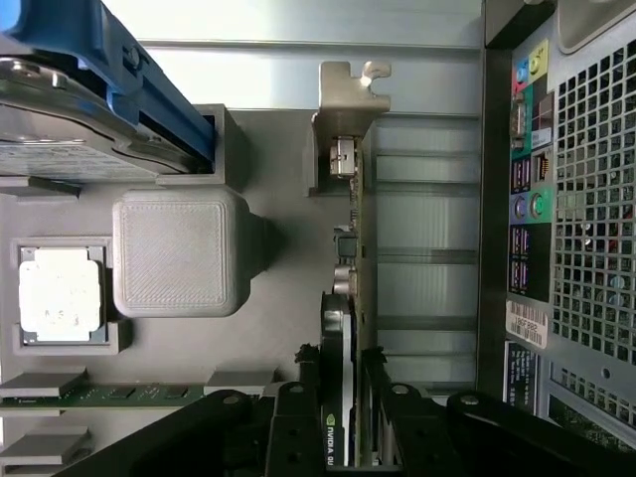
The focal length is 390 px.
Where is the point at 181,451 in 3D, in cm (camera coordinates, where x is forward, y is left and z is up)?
(8.4, 3.0, -4.5)

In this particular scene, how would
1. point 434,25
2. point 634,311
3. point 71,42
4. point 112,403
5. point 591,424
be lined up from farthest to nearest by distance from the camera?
point 434,25 > point 112,403 > point 591,424 > point 634,311 > point 71,42

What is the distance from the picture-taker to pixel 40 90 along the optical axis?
85mm

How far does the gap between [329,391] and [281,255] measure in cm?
9.7

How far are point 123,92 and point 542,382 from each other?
23.8cm

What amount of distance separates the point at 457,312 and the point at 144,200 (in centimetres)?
19.7

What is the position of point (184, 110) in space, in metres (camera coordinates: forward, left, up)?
(0.147, 0.050, 0.050)

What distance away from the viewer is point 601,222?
146 mm

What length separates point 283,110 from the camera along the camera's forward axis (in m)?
0.225

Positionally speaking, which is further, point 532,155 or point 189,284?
point 532,155

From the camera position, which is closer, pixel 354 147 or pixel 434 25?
pixel 354 147

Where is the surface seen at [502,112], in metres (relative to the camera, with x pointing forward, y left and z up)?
(0.212, -0.101, 0.071)

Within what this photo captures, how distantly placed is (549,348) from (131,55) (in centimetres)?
19.8

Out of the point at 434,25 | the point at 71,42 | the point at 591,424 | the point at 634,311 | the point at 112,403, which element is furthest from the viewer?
the point at 434,25

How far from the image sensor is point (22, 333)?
0.213m

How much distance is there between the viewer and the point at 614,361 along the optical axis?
0.457ft

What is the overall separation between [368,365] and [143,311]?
83 mm

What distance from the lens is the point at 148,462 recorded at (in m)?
0.077

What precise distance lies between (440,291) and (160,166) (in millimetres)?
166

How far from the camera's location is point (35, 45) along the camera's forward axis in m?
0.070

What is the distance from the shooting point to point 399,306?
23.2cm

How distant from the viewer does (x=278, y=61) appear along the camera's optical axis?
0.747 ft

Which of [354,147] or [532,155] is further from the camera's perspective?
[532,155]
